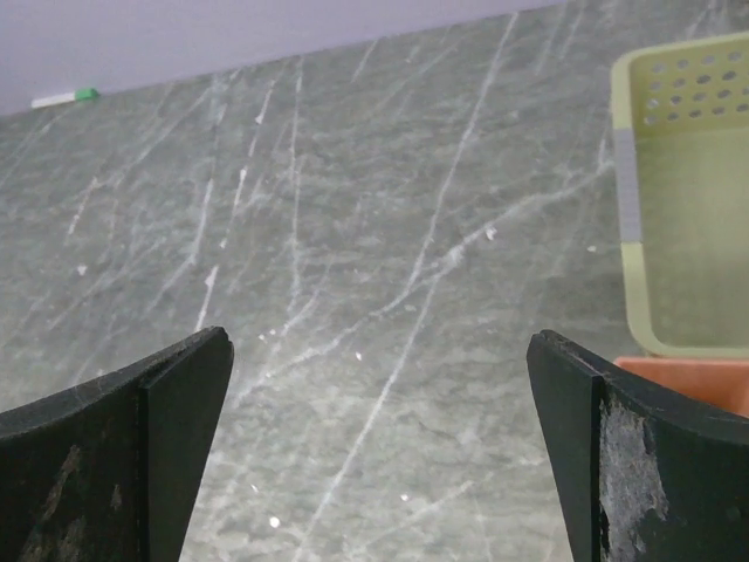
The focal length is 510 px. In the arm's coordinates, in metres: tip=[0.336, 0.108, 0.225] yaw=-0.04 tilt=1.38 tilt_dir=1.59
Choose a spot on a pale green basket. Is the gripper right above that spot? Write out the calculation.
Pale green basket: at (748, 110)
Where the gripper would land: (495, 458)
Error right in the picture ≈ 0.201 m
Error up in the picture ≈ 0.213 m
Picture right, in the arm's axes = (cos(yaw), sin(yaw)) = (cos(-0.04), sin(-0.04)) = (0.999, -0.040)
Picture up, in the arm's axes = (-sin(yaw), cos(yaw)) = (0.040, 0.999)
Move = error right * picture right + error up * picture up = 0.201 * (0.999, -0.040) + 0.213 * (0.040, 0.999) = (0.209, 0.205) m
Goal = tip + move = (0.336, 0.108) + (0.209, 0.205) = (0.545, 0.313) m
Distance to move = sqrt(0.209^2 + 0.205^2) = 0.293 m
Lined up (within 0.02 m)? 0.293 >= 0.02, so no
